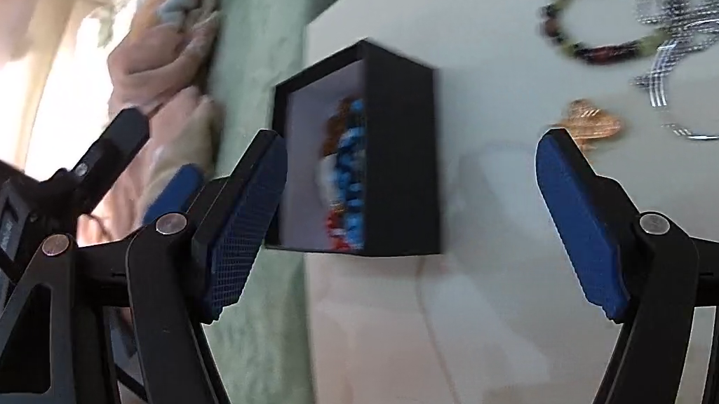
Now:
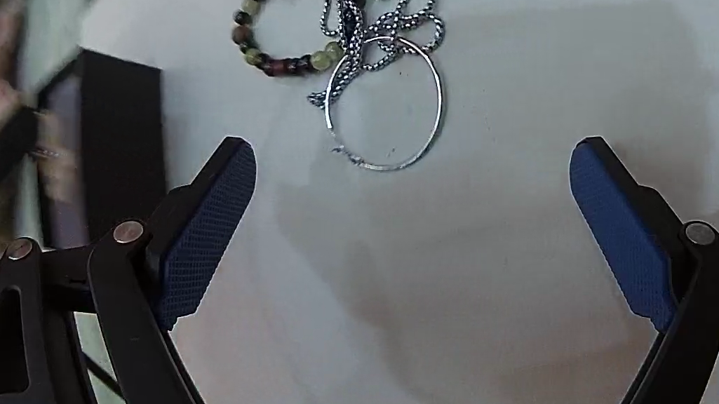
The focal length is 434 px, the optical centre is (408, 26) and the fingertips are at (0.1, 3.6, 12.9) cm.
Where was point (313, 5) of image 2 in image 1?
out of view
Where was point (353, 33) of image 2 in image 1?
[678, 19]
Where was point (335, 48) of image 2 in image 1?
[661, 33]
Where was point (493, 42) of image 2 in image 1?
out of view
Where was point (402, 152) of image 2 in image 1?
out of view
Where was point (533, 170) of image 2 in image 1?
out of view
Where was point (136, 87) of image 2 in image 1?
[413, 82]
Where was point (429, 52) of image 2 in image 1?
out of view
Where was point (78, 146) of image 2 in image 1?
[361, 137]
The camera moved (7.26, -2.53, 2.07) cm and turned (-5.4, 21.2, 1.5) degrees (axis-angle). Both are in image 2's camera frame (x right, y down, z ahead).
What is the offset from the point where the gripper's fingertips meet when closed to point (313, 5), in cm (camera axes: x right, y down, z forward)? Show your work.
Same point in image 1: out of view, so can't triangulate
Depth by eye ≈ 19.1 cm
Right of the camera = (x - centre x) · depth / focal length = (313 - 408) · 19.1 / 434 = -4.2 cm
Down from the camera = (y - centre y) · depth / focal length = (5 - 26) · 19.1 / 434 = -0.9 cm
From the fingertips = (right, down, depth) - fingertips = (-4.2, -0.9, 19.1) - (0.1, 3.6, 12.9) = (-4.3, -4.5, 6.2) cm
Between the fingers? no
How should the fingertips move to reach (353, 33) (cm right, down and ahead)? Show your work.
Same point in image 1: (678, 19)
Lens distortion: too large to triangulate
Depth by eye ≈ 17.4 cm
Right of the camera = (x - centre x) · depth / focal length = (353 - 408) · 17.4 / 434 = -2.2 cm
Down from the camera = (y - centre y) · depth / focal length = (33 - 26) · 17.4 / 434 = 0.3 cm
From the fingertips = (right, down, depth) - fingertips = (-2.2, 0.3, 17.4) - (0.1, 3.6, 12.9) = (-2.3, -3.3, 4.5) cm
Between the fingers? no
